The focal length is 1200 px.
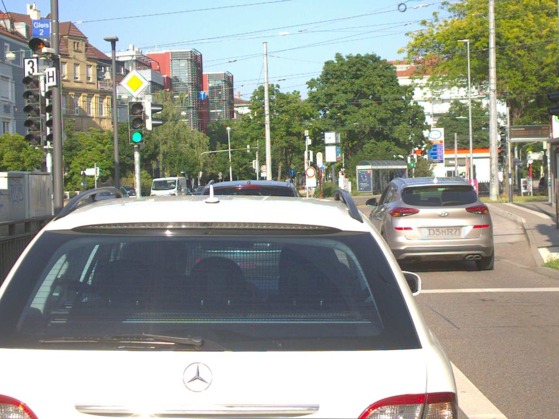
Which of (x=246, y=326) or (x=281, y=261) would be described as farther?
(x=281, y=261)

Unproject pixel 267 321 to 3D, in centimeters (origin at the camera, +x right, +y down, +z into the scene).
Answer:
(-4, 33, 354)

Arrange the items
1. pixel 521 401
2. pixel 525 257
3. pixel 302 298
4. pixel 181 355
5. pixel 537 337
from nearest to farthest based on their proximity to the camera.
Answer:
pixel 181 355, pixel 302 298, pixel 521 401, pixel 537 337, pixel 525 257

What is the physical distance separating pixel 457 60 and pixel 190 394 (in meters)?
66.2

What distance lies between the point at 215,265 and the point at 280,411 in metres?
0.53

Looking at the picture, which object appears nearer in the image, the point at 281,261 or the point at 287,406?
the point at 287,406

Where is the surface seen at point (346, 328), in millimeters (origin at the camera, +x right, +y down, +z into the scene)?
(200, 355, 3597)

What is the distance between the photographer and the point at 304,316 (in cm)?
362

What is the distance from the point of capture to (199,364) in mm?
3499

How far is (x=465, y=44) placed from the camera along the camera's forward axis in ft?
226

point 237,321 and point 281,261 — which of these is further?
point 281,261

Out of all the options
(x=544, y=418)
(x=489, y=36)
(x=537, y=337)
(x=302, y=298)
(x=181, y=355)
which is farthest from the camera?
(x=489, y=36)

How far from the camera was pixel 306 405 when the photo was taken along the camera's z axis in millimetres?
3495

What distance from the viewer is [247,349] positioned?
11.6 ft

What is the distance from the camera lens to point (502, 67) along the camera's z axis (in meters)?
66.2

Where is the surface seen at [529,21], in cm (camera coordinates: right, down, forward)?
(1418, -1065, 6797)

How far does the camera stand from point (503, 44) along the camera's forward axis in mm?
66173

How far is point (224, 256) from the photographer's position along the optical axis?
3.86 meters

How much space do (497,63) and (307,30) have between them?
55.8ft

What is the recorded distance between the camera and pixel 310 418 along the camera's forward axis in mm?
3472

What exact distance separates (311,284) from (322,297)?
12cm

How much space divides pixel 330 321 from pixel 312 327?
18.6 inches

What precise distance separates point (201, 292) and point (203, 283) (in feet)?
0.11
